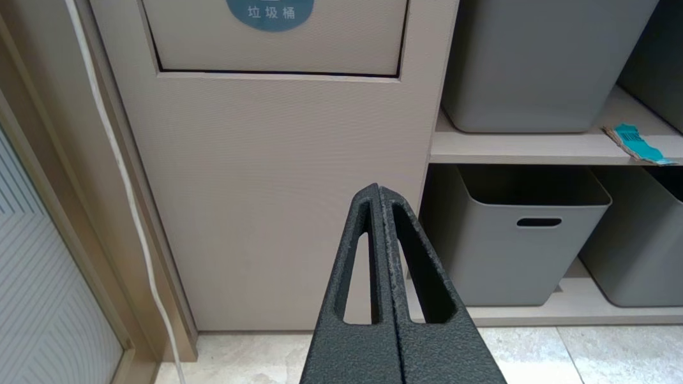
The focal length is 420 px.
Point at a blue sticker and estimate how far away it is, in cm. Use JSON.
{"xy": [270, 4], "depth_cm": 47.7}
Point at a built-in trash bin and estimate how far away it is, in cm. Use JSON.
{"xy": [511, 215], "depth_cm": 71.9}
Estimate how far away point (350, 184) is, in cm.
63.1
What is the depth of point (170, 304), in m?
0.754
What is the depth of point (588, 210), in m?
0.717
